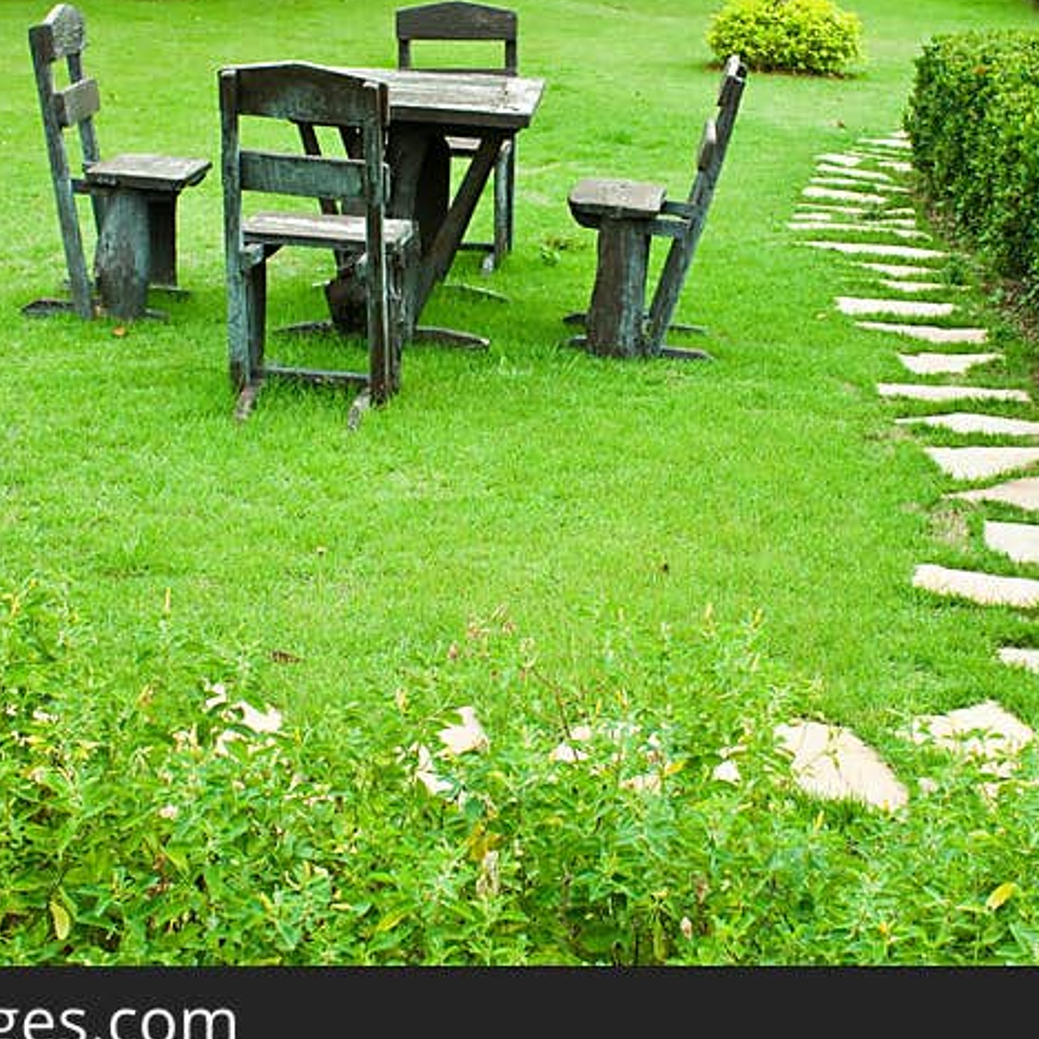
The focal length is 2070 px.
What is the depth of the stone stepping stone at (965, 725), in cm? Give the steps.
Opposite edges: (911, 739), (1028, 725)
Real size ≈ 24.8 cm
Size in the image = √((1028 - 911)² + (739 - 725)²) = 118 px
Depth = focal length · real size / size in the image = 2070 · 24.8 / 118 = 435.1 cm
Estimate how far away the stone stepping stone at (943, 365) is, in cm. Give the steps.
Opposite edges: (898, 357), (1000, 357)
Real size ≈ 37.5 cm
Size in the image = 1000 - 898 = 102 px
Depth = focal length · real size / size in the image = 2070 · 37.5 / 102 = 761.0 cm
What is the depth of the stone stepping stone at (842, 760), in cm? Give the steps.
Opposite edges: (777, 727), (907, 803)
Real size ≈ 29.1 cm
Size in the image = √((907 - 777)² + (803 - 727)²) = 151 px
Depth = focal length · real size / size in the image = 2070 · 29.1 / 151 = 398.9 cm
